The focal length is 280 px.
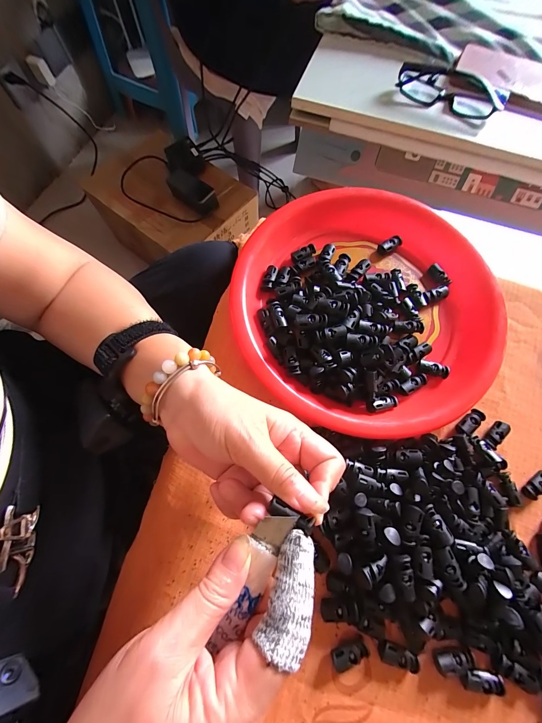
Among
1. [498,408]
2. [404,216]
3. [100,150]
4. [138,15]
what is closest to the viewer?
[498,408]

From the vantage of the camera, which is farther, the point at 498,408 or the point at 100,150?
the point at 100,150

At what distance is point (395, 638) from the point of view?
0.697 ft

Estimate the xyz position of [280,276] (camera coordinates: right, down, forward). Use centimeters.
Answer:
(0.9, -8.7, 29.0)

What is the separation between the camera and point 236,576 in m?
0.148

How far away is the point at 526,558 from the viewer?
22.2 cm

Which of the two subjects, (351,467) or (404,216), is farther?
(404,216)

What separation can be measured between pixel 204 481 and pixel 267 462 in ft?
0.327

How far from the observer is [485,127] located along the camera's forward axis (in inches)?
14.83

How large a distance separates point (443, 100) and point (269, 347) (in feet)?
1.391

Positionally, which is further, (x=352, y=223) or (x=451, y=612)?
(x=352, y=223)

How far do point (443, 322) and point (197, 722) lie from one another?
0.330 metres

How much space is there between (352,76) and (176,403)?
1.922 ft

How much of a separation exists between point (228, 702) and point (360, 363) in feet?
0.704

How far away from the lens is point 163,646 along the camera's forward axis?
0.124 metres

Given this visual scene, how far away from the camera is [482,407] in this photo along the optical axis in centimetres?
27.1

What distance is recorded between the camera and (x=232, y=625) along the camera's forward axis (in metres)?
0.154

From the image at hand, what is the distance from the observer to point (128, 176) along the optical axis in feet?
2.546

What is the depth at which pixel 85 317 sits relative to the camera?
0.239 metres

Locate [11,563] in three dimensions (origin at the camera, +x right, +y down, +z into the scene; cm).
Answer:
(-17.7, 13.8, 19.3)

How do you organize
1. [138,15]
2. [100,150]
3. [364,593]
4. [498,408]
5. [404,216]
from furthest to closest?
[100,150], [138,15], [404,216], [498,408], [364,593]

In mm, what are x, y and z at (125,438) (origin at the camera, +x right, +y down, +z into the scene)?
(-120, 63, 232)

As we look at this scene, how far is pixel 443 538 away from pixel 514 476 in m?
0.101
